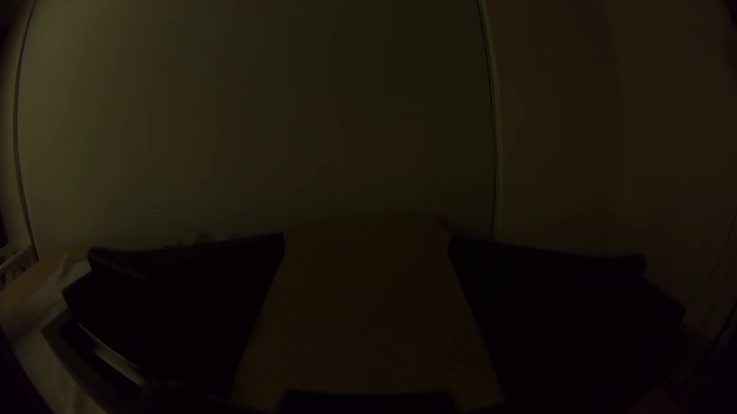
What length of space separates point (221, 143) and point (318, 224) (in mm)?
289

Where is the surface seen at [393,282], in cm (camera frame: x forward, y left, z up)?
(30.9, -3.3, -13.4)

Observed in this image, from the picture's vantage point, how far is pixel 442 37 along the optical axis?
1.954 ft

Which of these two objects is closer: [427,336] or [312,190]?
[427,336]

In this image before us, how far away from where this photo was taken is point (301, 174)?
1.869ft

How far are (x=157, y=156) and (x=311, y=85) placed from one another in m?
0.408

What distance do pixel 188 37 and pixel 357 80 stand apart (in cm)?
42.6

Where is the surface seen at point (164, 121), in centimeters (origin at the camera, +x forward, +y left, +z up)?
(47.2, 47.1, 12.5)

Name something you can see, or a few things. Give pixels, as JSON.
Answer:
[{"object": "t-shirt", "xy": [35, 354]}]

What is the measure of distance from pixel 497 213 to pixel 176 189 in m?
0.875

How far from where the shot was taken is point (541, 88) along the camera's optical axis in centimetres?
53.6

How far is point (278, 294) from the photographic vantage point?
1.028 feet

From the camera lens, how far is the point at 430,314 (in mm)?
255

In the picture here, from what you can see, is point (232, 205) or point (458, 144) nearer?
point (232, 205)

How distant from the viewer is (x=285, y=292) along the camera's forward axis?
320 mm

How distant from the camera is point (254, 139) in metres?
0.534

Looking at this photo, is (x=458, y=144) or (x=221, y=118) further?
(x=458, y=144)

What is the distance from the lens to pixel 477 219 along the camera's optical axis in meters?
0.701
